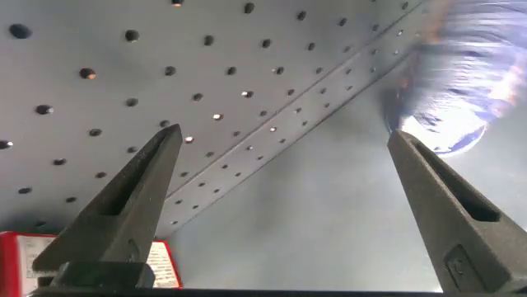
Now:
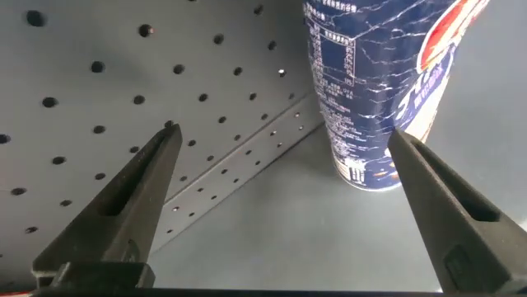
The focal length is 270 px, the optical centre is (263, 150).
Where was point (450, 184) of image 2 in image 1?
on the gripper
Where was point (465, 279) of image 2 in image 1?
on the gripper
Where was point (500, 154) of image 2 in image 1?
out of view
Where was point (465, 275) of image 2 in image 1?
on the gripper
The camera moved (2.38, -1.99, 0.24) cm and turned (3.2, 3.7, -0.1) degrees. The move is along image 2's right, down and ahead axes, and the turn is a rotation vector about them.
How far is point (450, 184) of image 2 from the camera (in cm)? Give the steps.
In image 1: it moves with the camera, so can't triangulate
Depth by eye ≈ 9.2 cm
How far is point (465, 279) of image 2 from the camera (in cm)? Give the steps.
In image 1: it moves with the camera, so can't triangulate
Depth by eye ≈ 7.6 cm
